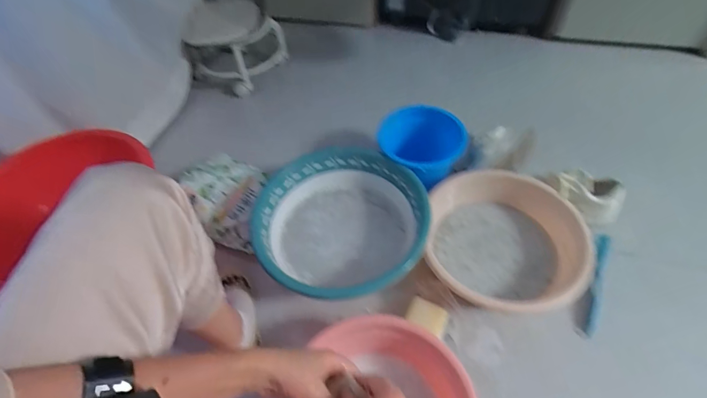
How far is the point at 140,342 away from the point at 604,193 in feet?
2.91

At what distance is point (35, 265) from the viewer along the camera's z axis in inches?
14.01

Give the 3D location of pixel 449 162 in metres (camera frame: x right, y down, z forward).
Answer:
(0.209, -0.080, 0.810)

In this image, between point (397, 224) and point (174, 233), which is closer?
point (174, 233)

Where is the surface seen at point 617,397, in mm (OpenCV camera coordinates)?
(455, 341, 639)

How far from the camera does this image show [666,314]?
66.3 cm

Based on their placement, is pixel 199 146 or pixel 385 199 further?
pixel 199 146

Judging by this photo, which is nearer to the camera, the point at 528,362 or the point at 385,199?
the point at 528,362

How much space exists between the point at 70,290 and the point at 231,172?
2.038 ft

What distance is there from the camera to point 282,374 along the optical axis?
384 mm

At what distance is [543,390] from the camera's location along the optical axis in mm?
675

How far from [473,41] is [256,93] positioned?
2.558ft

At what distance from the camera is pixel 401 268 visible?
0.69 metres

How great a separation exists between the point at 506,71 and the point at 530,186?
0.77 metres

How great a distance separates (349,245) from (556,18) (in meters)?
1.12

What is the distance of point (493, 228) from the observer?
2.697 feet

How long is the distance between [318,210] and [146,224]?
485 millimetres

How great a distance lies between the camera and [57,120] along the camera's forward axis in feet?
2.66

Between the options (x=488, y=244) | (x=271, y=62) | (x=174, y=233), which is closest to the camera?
(x=174, y=233)

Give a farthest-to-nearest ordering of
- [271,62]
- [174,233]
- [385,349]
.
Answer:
[271,62] → [385,349] → [174,233]

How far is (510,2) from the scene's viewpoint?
1.16m

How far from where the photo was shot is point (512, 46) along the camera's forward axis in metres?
1.33

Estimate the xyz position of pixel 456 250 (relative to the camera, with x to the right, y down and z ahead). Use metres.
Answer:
(0.226, 0.113, 0.817)
